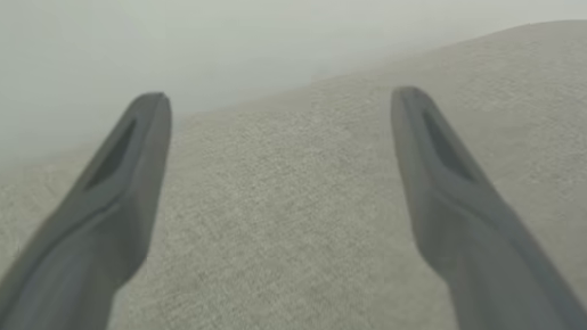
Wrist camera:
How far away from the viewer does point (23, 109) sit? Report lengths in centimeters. That's 41.0 cm.
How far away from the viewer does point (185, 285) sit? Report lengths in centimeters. That's 20.9 cm.
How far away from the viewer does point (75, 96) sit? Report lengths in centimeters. That's 42.8 cm.
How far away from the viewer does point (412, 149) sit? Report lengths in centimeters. That's 9.0 cm.
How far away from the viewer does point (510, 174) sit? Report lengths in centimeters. That's 27.2 cm.
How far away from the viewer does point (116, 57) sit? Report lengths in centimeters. That's 43.0 cm.
